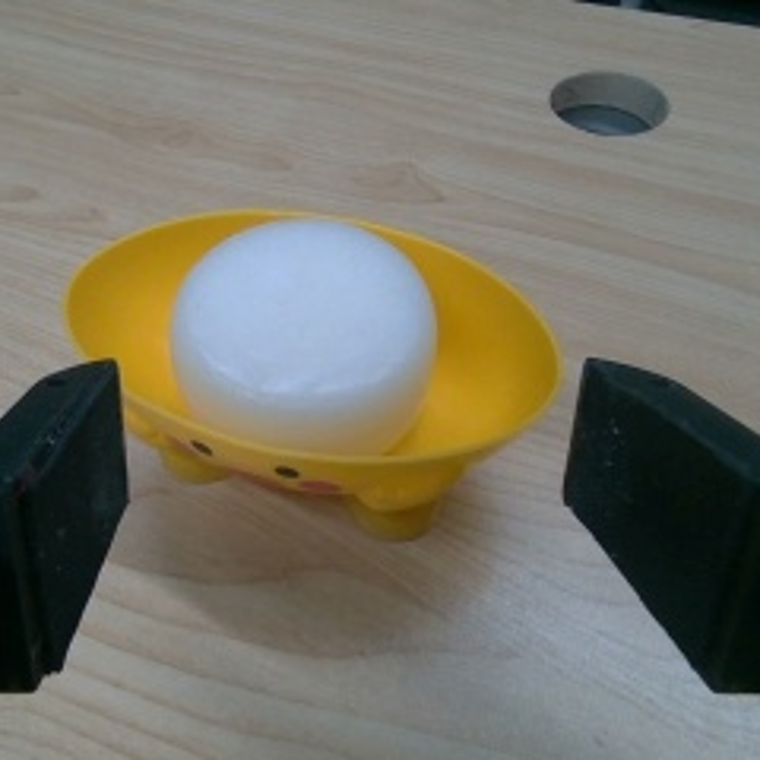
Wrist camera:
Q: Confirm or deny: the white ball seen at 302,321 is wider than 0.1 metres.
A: No
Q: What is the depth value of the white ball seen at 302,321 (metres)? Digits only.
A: 0.161
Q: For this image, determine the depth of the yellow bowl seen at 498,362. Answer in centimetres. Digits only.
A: 17.5
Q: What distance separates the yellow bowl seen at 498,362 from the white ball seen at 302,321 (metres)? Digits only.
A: 0.053
